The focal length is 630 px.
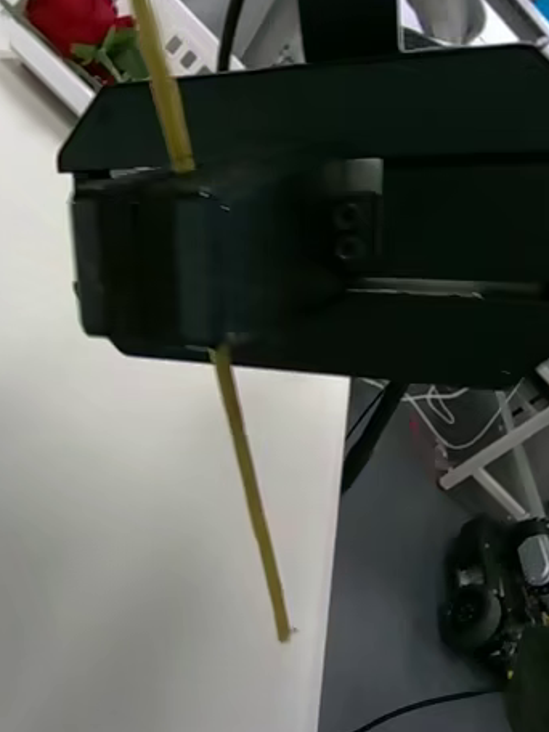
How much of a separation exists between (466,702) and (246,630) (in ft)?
6.292

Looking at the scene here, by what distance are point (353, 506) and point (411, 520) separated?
360 millimetres

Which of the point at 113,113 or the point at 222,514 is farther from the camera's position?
the point at 222,514

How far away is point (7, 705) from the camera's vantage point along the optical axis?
0.753 feet

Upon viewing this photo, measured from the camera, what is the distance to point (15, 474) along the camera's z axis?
29.3 centimetres

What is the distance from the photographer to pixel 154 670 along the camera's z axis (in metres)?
0.285

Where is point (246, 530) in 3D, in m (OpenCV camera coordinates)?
(-0.018, 0.101, 0.395)

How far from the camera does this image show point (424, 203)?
0.411ft

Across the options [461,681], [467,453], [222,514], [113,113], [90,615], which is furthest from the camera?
[467,453]

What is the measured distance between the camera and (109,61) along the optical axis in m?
0.565

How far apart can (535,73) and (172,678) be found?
0.280 m

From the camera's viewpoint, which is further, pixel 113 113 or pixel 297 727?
pixel 297 727

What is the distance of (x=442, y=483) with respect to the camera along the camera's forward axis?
279.3 centimetres

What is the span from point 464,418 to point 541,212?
352.5 centimetres

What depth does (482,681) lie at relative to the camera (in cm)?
205.4

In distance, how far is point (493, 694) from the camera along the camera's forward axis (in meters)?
2.101

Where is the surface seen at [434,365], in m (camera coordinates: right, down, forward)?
(0.033, 0.000, 0.132)

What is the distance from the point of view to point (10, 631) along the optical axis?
0.247 metres

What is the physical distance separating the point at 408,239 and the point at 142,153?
0.060 metres

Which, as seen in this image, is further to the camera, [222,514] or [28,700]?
[222,514]

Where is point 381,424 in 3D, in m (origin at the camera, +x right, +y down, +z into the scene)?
(0.241, 0.132, 1.463)

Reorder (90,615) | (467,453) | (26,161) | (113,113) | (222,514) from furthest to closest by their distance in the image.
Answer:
(467,453) > (26,161) > (222,514) > (90,615) > (113,113)

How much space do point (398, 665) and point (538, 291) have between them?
189.3cm
